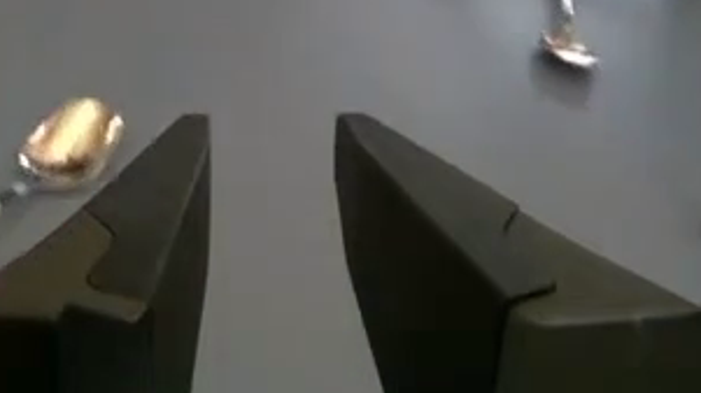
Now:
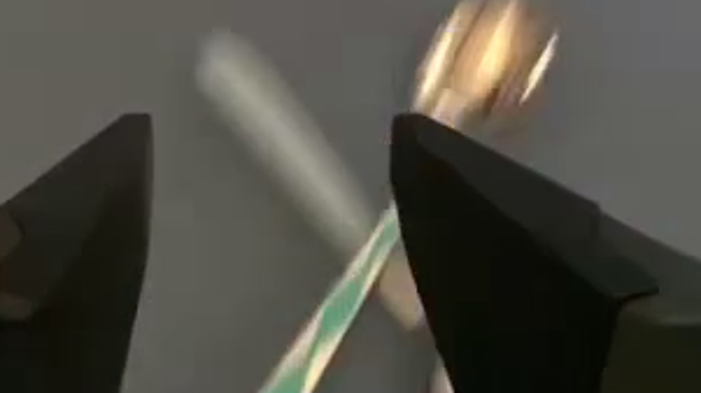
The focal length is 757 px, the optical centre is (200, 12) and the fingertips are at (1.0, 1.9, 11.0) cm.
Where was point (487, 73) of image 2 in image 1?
[63, 143]
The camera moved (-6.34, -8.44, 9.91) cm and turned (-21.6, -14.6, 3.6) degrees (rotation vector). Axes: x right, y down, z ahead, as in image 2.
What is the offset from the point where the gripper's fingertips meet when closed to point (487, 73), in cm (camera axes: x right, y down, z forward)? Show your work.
Match in image 1: (63, 143)
Lens distortion: small
Without the rotation = (63, 143) rotated by (21.6, 14.6, -3.6) degrees = (259, -145)
Shift in x = 259 − 487 = -228 px
Pixels from centre = 259 − 200 = 59 px
Depth = (focal length × move right − pixels from centre × move ahead) / shift = (757 × (-6.34) − 59 × 9.91) / (-228) = (-4799.38 − 584.69) / (-228) = -5384.07 / (-228) = 23.6 cm
Right of the camera = (x − centre x) × depth / focal length = (487 − 200) × 23.6 / 757 = 8.9 cm
Down from the camera = (y − centre y) × depth / focal length = (73 − 12) × 23.6 / 757 = 1.9 cm
From the fingertips = (right, down, depth) − fingertips = (8.9, 1.9, 23.6) − (1.0, 1.9, 11.0) = (7.9, 0.0, 12.6) cm
Is that point where the fingertips would close? no
